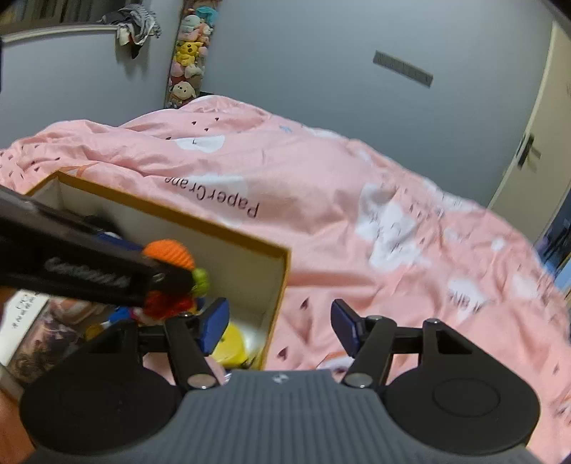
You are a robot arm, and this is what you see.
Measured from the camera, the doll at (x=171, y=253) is 16.4 cm away.
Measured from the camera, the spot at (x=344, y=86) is 157.1 cm away.
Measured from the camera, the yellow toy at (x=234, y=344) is 24.8 cm away.
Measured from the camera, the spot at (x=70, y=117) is 102.4 cm away.
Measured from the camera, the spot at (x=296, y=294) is 32.5 cm away.
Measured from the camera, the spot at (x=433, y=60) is 126.3 cm away.
